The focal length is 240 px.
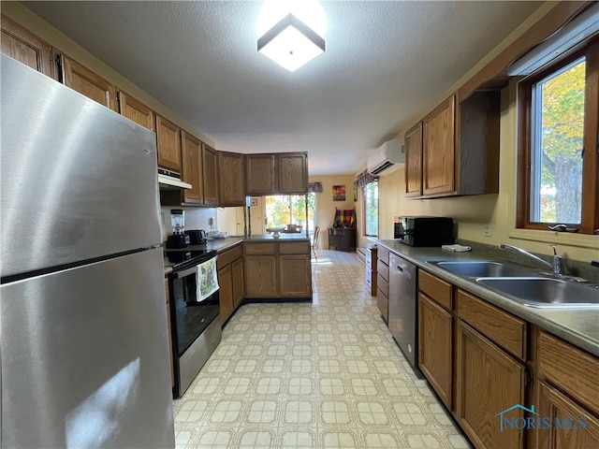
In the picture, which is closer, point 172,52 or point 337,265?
point 172,52

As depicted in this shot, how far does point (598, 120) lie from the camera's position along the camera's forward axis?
1.21 meters

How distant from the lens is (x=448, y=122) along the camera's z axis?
6.42ft

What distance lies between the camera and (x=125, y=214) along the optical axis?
925 millimetres

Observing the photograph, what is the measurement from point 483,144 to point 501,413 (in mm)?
1749

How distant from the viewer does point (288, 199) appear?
7984 millimetres

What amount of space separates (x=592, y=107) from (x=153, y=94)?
10.7 ft

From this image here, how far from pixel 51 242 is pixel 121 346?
46 centimetres

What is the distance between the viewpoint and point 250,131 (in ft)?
11.4

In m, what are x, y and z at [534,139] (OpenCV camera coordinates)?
(1.58, -0.57, 1.61)

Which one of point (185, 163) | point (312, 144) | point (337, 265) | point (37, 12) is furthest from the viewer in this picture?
point (337, 265)

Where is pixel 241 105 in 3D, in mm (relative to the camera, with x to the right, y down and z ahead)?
(-637, -1300, 2611)

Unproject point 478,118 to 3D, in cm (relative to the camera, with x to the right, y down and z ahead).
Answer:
(138, -82, 185)

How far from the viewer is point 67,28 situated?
4.96 feet

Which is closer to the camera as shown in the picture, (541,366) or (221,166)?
(541,366)

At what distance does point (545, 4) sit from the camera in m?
1.37

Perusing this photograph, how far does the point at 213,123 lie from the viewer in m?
3.13

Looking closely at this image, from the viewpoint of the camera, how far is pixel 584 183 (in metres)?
1.30

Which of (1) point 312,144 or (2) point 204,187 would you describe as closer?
(2) point 204,187

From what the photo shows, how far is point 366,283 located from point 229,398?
8.87ft

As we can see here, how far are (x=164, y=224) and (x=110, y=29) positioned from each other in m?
1.63

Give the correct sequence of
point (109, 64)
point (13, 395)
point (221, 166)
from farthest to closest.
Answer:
point (221, 166), point (109, 64), point (13, 395)

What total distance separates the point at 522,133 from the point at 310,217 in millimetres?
6792
